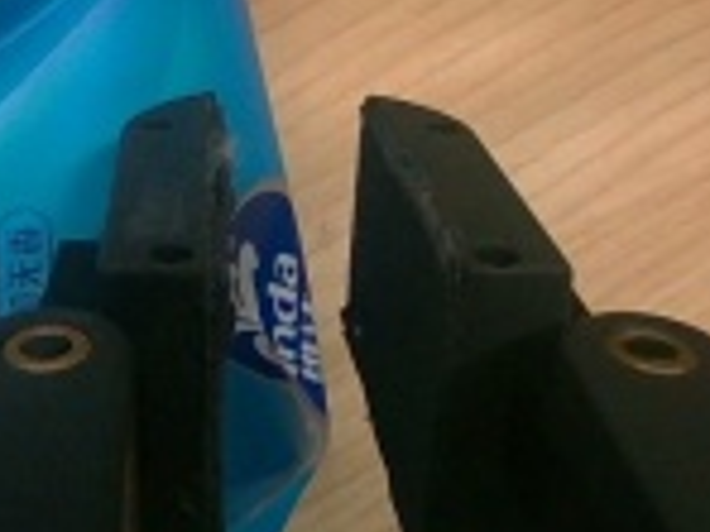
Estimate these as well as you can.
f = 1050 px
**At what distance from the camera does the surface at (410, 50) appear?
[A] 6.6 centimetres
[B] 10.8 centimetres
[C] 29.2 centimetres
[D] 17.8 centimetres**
[D]

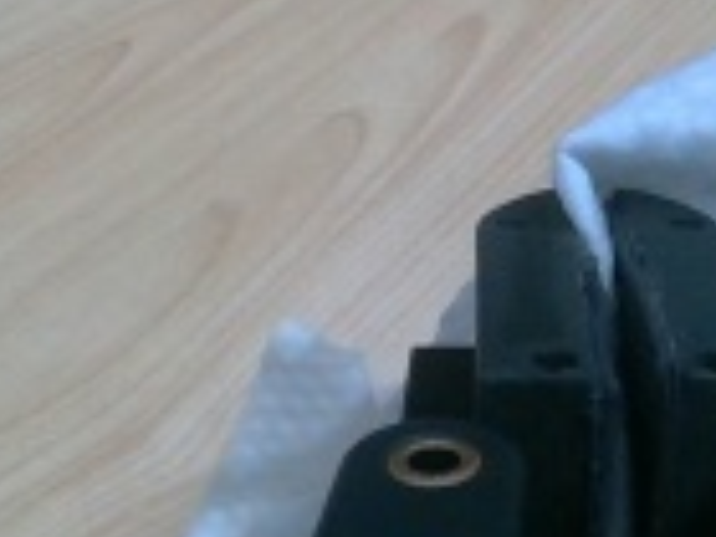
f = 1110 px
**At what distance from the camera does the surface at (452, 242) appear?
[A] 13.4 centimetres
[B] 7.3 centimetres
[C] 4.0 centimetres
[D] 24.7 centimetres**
[D]

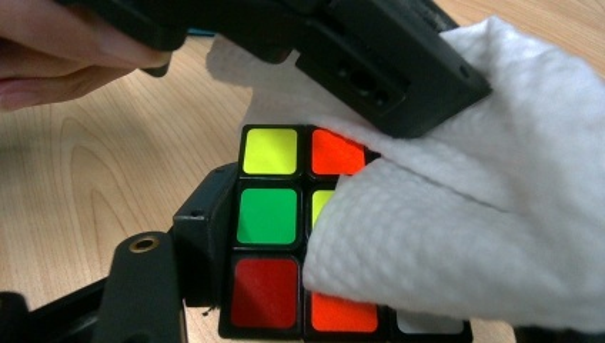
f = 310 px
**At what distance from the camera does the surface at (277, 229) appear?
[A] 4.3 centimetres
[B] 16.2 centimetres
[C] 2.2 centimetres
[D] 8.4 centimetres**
[D]

